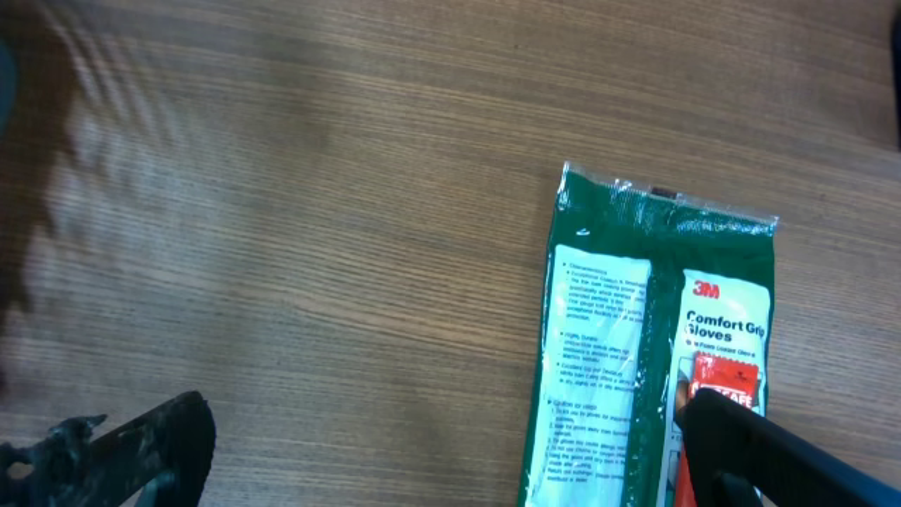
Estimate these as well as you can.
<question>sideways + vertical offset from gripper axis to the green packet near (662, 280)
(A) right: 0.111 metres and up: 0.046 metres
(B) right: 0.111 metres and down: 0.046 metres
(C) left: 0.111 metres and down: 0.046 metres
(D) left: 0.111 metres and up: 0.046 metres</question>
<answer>B</answer>
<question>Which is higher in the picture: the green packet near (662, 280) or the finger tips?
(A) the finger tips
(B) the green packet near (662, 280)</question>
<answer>B</answer>
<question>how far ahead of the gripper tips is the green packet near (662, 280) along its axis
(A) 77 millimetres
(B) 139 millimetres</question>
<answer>B</answer>
